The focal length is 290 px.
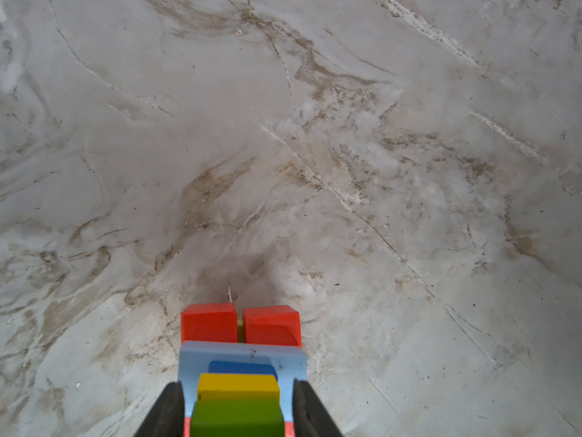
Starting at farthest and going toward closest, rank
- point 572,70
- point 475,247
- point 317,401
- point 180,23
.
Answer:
point 572,70 → point 475,247 → point 180,23 → point 317,401

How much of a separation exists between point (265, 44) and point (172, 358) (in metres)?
0.22

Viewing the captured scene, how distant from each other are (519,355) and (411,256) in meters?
0.10

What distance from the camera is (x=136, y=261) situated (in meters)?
0.18

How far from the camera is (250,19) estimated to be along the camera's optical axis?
22.2 cm

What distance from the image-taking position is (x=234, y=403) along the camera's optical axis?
0.10m

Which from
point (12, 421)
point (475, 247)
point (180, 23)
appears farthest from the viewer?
point (475, 247)

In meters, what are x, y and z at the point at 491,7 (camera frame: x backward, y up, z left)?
(-0.268, 0.153, -0.152)

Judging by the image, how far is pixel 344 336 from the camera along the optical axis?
20.4 centimetres

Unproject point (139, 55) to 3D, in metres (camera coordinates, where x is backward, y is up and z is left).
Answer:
(-0.199, 0.110, 0.111)

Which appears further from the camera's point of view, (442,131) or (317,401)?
(442,131)

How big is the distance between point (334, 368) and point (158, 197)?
16.3 cm

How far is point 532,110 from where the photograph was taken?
10.31 inches

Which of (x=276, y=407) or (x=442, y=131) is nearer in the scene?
(x=276, y=407)

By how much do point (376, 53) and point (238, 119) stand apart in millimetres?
116

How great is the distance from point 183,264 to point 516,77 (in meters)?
0.28

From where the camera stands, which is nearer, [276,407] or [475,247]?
[276,407]

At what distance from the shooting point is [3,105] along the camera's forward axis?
0.17 metres

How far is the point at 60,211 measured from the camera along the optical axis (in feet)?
0.56

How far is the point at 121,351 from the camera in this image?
169mm

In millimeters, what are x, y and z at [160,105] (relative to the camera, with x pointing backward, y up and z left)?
(-198, 75, 94)

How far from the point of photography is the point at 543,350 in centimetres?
23.5

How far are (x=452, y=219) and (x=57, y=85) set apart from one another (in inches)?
11.70
